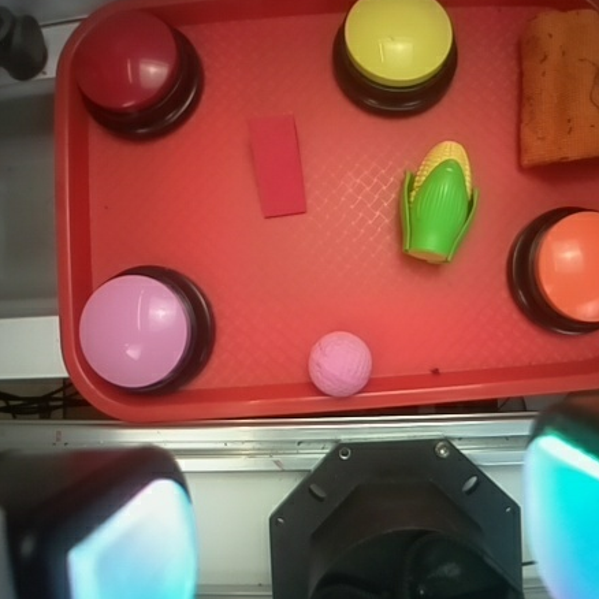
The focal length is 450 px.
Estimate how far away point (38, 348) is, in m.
0.302
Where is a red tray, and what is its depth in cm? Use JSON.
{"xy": [353, 398], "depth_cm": 29.0}
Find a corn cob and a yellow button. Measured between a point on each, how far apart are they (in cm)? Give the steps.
Corn cob: pixel (439, 205), depth ~ 26.7 cm
Yellow button: pixel (398, 33), depth ~ 28.0 cm
Difference across the image ~ 11.7 cm
Depth difference = 28.0 - 26.7 = 1.3 cm
Straight-line distance = sqrt(difference across the image**2 + depth difference**2) = sqrt(11.7**2 + 1.3**2) = 11.8 cm
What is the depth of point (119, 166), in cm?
30.6
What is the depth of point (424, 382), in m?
0.300
